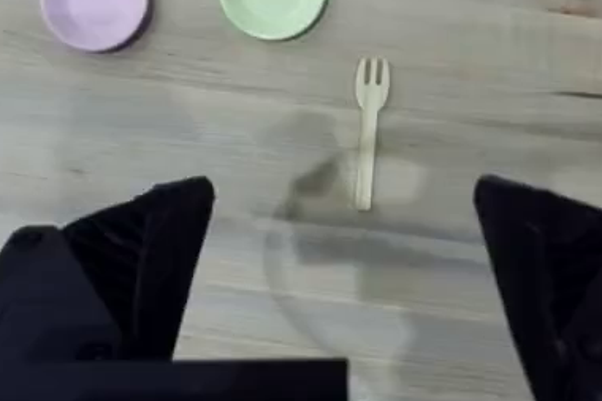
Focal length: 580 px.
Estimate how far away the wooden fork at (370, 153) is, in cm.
43.1
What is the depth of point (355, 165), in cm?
43.4
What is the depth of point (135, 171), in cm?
43.6
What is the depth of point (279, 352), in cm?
43.6
